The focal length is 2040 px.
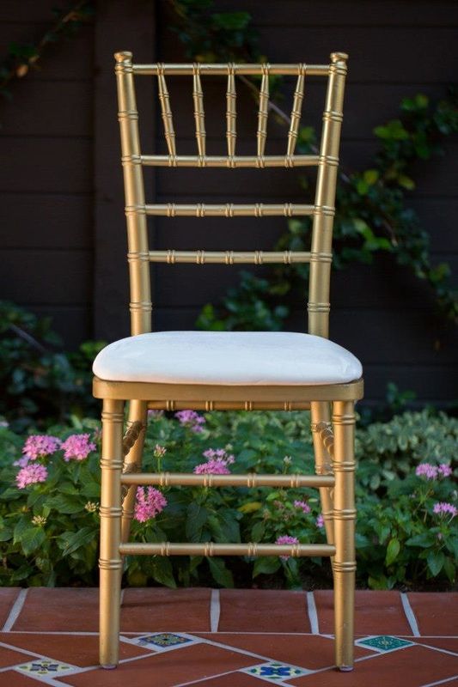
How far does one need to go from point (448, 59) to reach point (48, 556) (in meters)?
2.71

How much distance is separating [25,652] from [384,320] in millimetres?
3156

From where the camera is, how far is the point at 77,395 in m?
6.15

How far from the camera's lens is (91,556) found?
155 inches

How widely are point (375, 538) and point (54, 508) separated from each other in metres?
0.66

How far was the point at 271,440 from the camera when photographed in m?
4.72

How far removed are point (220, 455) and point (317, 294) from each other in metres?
0.55

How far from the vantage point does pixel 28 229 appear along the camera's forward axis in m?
6.29

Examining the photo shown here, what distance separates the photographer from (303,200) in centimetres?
622

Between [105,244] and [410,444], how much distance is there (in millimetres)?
1379

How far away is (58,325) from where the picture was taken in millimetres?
6348

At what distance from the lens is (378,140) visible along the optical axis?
622 cm

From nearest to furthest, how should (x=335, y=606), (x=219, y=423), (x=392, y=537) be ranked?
1. (x=335, y=606)
2. (x=392, y=537)
3. (x=219, y=423)

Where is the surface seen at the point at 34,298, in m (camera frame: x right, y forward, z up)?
(-0.60, 6.32, 0.14)

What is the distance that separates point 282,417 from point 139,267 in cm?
187

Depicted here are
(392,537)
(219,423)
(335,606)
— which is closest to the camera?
(335,606)

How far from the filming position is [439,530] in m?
4.02

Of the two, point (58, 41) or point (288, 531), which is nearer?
point (288, 531)

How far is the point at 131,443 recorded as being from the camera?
11.7 feet

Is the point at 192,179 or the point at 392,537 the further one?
the point at 192,179

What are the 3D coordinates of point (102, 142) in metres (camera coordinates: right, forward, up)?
(-0.38, 6.10, 0.60)

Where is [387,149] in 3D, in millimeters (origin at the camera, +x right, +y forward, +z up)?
(473, 6094, 579)

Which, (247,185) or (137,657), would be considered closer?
(137,657)
